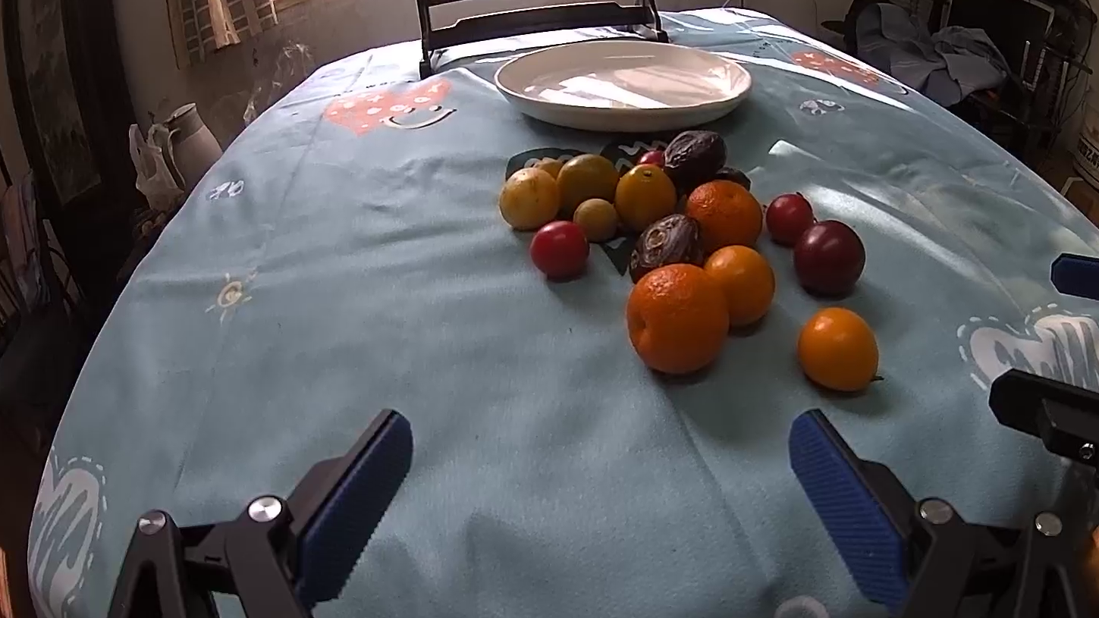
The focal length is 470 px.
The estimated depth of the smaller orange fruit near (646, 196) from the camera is 25.8cm.
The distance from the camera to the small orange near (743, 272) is 20.2cm.
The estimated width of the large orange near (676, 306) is 4.1cm.
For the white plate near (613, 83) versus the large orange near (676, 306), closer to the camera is the large orange.
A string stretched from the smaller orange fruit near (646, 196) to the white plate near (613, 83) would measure 26.8cm.
